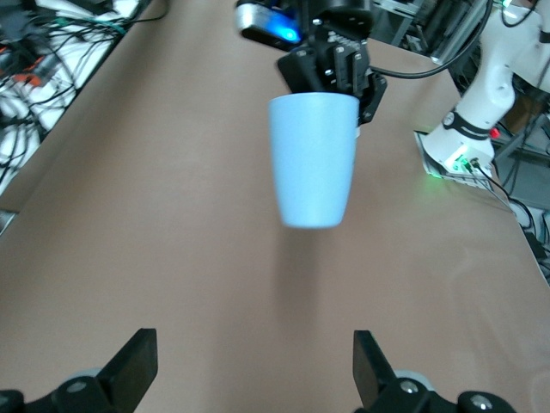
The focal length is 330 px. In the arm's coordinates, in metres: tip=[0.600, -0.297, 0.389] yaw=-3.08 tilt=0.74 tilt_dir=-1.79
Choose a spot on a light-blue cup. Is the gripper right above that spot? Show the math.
Light-blue cup: at (312, 125)
Where the gripper would land: (206, 408)
Error right in the picture ≈ 0.044 m
Error up in the picture ≈ 0.173 m
Picture right, in the arm's axes = (cos(yaw), sin(yaw)) = (cos(-3.08), sin(-3.08)) = (-0.998, -0.062)
Picture up, in the arm's axes = (-sin(yaw), cos(yaw)) = (0.062, -0.998)
Move = error right × picture right + error up × picture up = 0.044 × (-0.998, -0.062) + 0.173 × (0.062, -0.998) = (-0.033, -0.175) m
Goal = tip + move = (0.600, -0.297) + (-0.033, -0.175) = (0.567, -0.472) m
Distance to move = √((-0.033)² + (-0.175)²) = 0.178 m
Lined up (within 0.02 m)? 0.178 ≥ 0.02, so no
